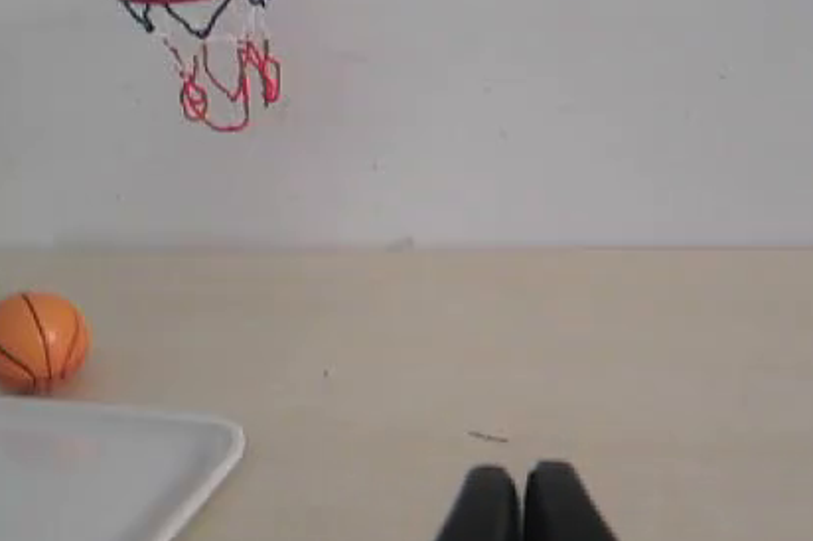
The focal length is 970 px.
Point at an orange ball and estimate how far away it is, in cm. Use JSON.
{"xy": [34, 336], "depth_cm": 55.3}
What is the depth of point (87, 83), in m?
0.714
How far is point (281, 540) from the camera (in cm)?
44.1
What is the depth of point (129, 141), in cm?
72.9
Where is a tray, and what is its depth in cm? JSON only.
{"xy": [38, 504], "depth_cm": 47.7}
